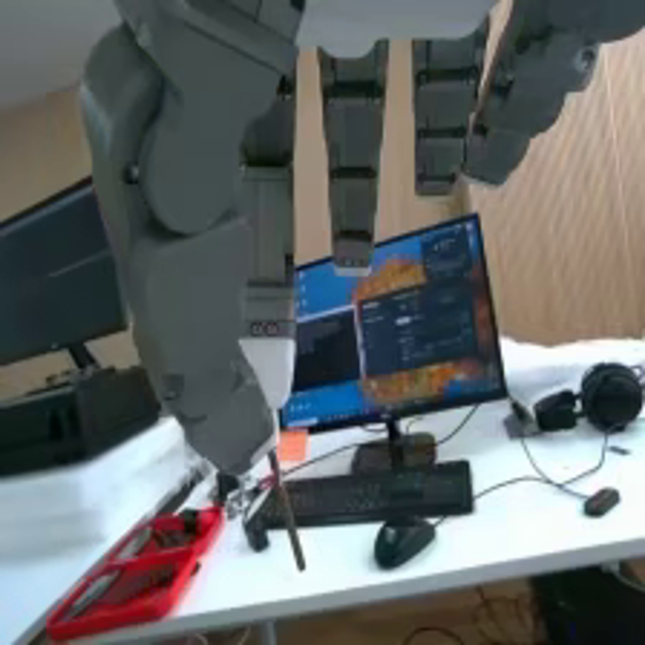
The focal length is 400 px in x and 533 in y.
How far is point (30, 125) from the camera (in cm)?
286.2
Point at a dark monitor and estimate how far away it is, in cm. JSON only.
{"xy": [59, 289], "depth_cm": 112.3}
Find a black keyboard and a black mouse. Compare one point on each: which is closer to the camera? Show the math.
Black keyboard: at (439, 488), depth ≈ 74.7 cm
Black mouse: at (398, 539), depth ≈ 60.1 cm
Comparison: 60.1 < 74.7
Closer to the camera: black mouse
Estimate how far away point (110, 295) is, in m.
1.069
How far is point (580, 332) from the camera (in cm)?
231.5
